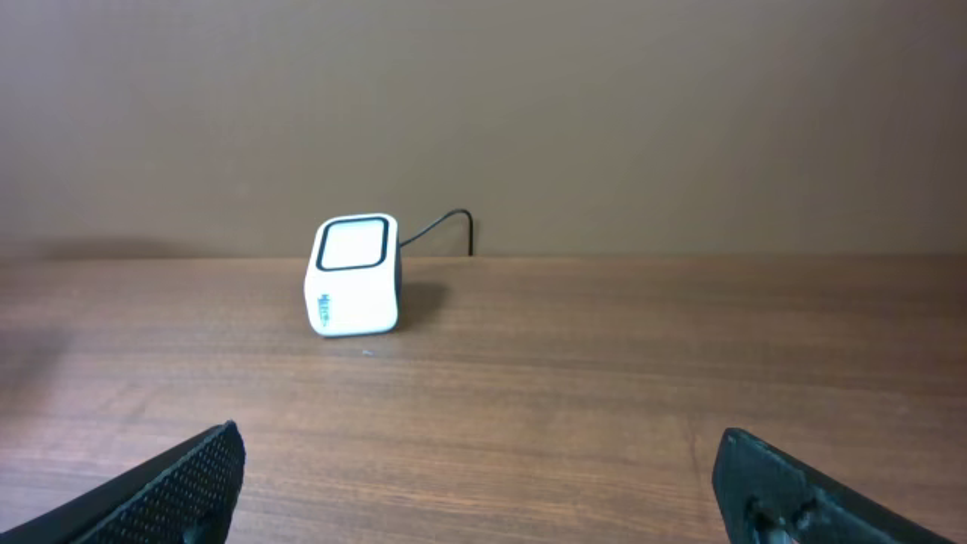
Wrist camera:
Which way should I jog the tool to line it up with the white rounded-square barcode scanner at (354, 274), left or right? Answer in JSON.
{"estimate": "left"}
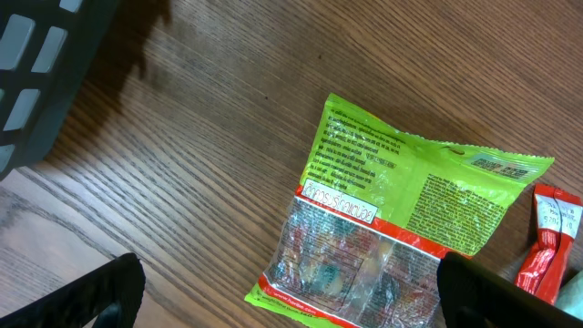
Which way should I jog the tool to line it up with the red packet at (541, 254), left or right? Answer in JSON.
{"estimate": "right"}
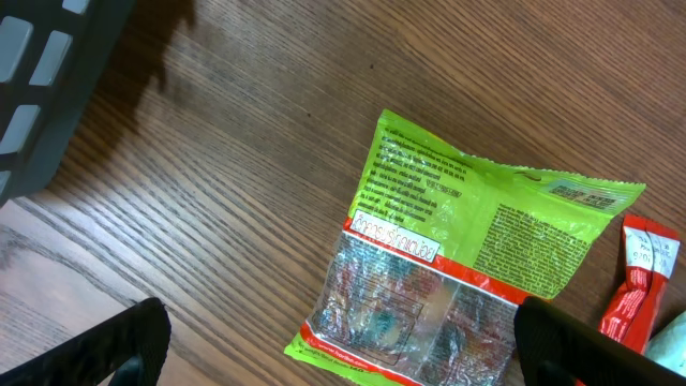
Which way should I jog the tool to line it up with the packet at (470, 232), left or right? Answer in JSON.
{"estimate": "right"}
